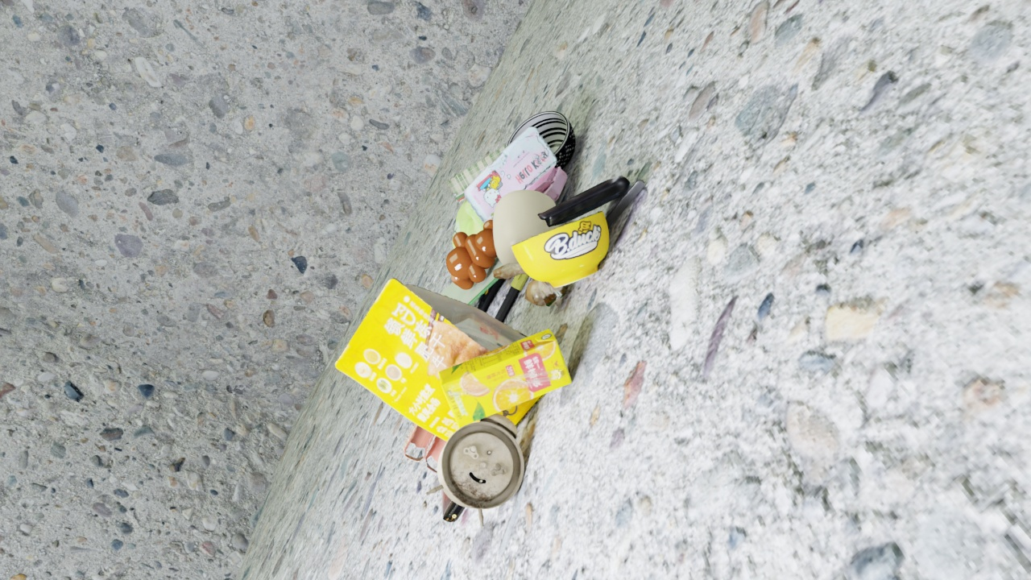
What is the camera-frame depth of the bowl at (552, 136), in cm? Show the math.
Edge pixels: (517, 127), (574, 154)
Actual span across the line of sight ≈ 10.5 cm
Apparent span = √((574 − 517)² + (154 − 127)²) = 63 px
Focal length ≈ 740 px
Distance = focal length × actual span / apparent span = 740 × 10.5 / 63 = 123.3 cm
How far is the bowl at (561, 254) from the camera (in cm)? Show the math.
Edge pixels: (519, 265), (608, 226)
Actual span across the line of sight ≈ 11.7 cm
Apparent span = √((608 − 519)² + (265 − 226)²) = 97 px
Distance = focal length × actual span / apparent span = 740 × 11.7 / 97 = 89.3 cm
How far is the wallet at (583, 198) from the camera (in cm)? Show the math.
Edge pixels: (545, 222), (629, 181)
Actual span across the line of sight ≈ 11.5 cm
Apparent span = √((629 − 545)² + (222 − 181)²) = 93 px
Distance = focal length × actual span / apparent span = 740 × 11.5 / 93 = 91.5 cm
